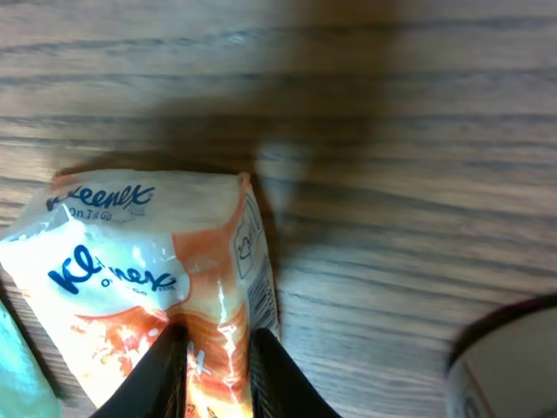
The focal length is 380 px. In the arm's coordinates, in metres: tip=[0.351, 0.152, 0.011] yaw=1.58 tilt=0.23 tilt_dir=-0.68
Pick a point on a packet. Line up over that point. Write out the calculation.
Packet: at (131, 249)
Going straight down, the gripper lands at: (222, 345)
Gap right in the picture ~ -0.018 m
Gap up in the picture ~ 0.032 m
Picture right, in the arm's axes = (cos(yaw), sin(yaw)) = (cos(1.58), sin(1.58)) = (-0.009, 1.000)
Picture up, in the arm's axes = (-sin(yaw), cos(yaw)) = (-1.000, -0.009)
Move = gap right * picture right + gap up * picture up = -0.018 * (-0.009, 1.000) + 0.032 * (-1.000, -0.009) = (-0.032, -0.018) m
Goal = tip + move = (0.351, 0.152) + (-0.032, -0.018) = (0.319, 0.134) m
Distance to move = sqrt((-0.032)**2 + (-0.018)**2) = 0.037 m
Lined up already (within 0.02 m)? 0.037 >= 0.02, so no
